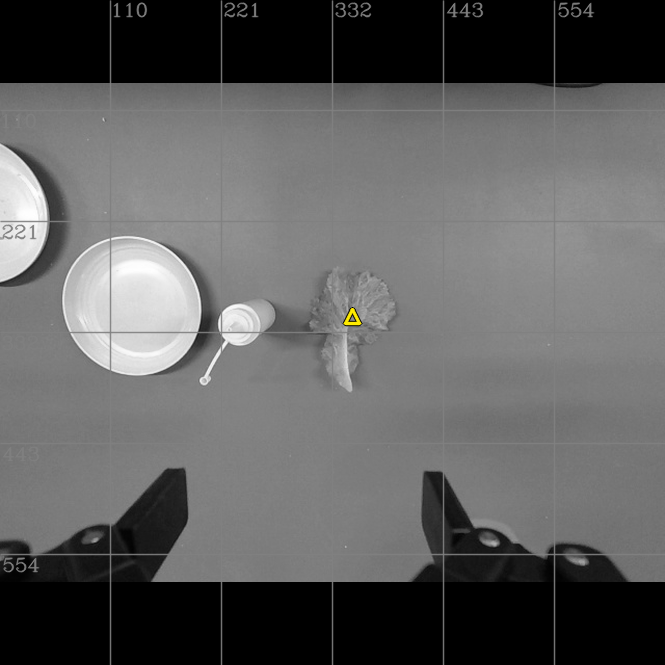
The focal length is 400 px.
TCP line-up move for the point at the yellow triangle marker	right by 40 mm, then up by 36 mm
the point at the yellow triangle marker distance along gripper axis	417 mm
